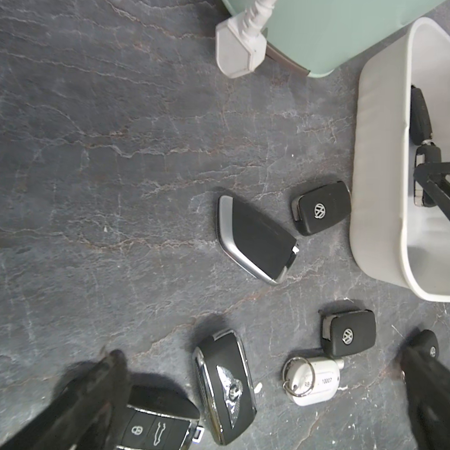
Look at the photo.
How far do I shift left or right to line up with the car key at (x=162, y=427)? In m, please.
Laterally, the car key at (x=162, y=427) lies away from the gripper tips by 0.057 meters left.
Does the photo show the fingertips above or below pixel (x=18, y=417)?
In the photo, the fingertips are above pixel (x=18, y=417).
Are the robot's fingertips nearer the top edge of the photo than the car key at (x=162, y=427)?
Yes.
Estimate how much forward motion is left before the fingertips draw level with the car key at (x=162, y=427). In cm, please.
Only counting the approach direction, the car key at (x=162, y=427) is forward of the fingertip plane by 2.7 centimeters.
